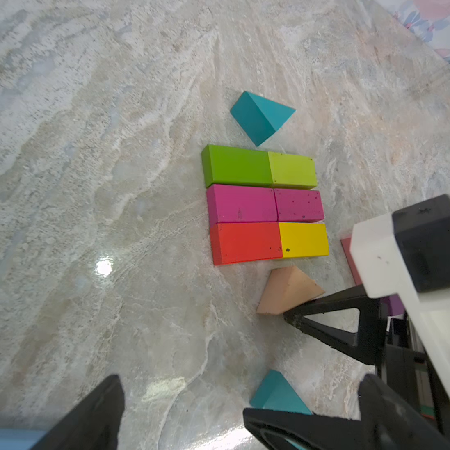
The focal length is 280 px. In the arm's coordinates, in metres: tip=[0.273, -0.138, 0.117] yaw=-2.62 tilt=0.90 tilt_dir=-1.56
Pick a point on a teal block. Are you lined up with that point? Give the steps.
Teal block: pixel (261, 115)
Spot straight below the gripper: (158, 351)
Error right in the picture ≈ 0.067 m
Error up in the picture ≈ 0.177 m
Picture right, in the arm's axes = (cos(yaw), sin(yaw)) = (cos(-2.62), sin(-2.62)) = (-0.867, -0.498)
Picture up, in the arm's axes = (-sin(yaw), cos(yaw)) = (0.498, -0.867)
Move = error right × picture right + error up × picture up = 0.067 × (-0.867, -0.498) + 0.177 × (0.498, -0.867) = (0.030, -0.187) m
Target = tip + move = (0.273, -0.138) + (0.030, -0.187) = (0.303, -0.325) m
Length of the move = √(0.030² + (-0.187)²) = 0.189 m
Lined up (within 0.02 m)? 0.189 ≥ 0.02, so no
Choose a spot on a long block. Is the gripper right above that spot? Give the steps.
Long block: pixel (242, 242)
Spot straight below the gripper: (158, 351)
Error right in the picture ≈ 0.056 m
Error up in the picture ≈ 0.073 m
Picture right, in the arm's axes = (cos(yaw), sin(yaw)) = (cos(-2.62), sin(-2.62)) = (-0.867, -0.498)
Picture up, in the arm's axes = (-sin(yaw), cos(yaw)) = (0.498, -0.867)
Move = error right × picture right + error up × picture up = 0.056 × (-0.867, -0.498) + 0.073 × (0.498, -0.867) = (-0.012, -0.091) m
Target = tip + move = (0.273, -0.138) + (-0.012, -0.091) = (0.261, -0.229) m
Length of the move = √((-0.012)² + (-0.091)²) = 0.092 m
Lined up (within 0.02 m)? 0.092 ≥ 0.02, so no
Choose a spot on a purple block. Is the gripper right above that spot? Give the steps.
Purple block: pixel (236, 204)
Spot straight below the gripper: (158, 351)
Error right in the picture ≈ 0.050 m
Error up in the picture ≈ 0.101 m
Picture right, in the arm's axes = (cos(yaw), sin(yaw)) = (cos(-2.62), sin(-2.62)) = (-0.867, -0.498)
Picture up, in the arm's axes = (-sin(yaw), cos(yaw)) = (0.498, -0.867)
Move = error right × picture right + error up × picture up = 0.050 × (-0.867, -0.498) + 0.101 × (0.498, -0.867) = (0.007, -0.112) m
Target = tip + move = (0.273, -0.138) + (0.007, -0.112) = (0.280, -0.250) m
Length of the move = √(0.007² + (-0.112)²) = 0.112 m
Lined up (within 0.02 m)? 0.112 ≥ 0.02, so no
